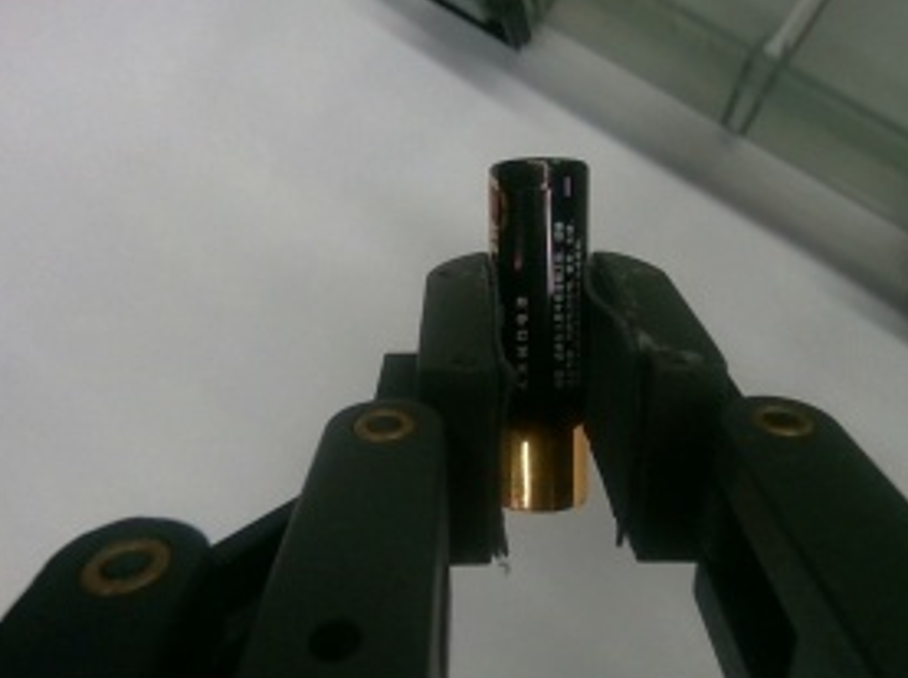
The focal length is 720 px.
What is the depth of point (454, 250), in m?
0.15
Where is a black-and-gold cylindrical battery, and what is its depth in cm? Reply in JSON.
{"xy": [539, 188], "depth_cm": 8.4}
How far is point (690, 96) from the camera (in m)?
0.15
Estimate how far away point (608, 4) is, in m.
0.15
